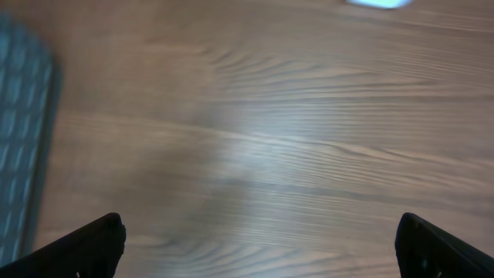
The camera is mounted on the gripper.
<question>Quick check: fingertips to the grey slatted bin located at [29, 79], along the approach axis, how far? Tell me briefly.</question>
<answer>Close to 211 mm.</answer>
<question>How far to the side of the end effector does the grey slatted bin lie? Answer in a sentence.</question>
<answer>I'd say 248 mm left.</answer>
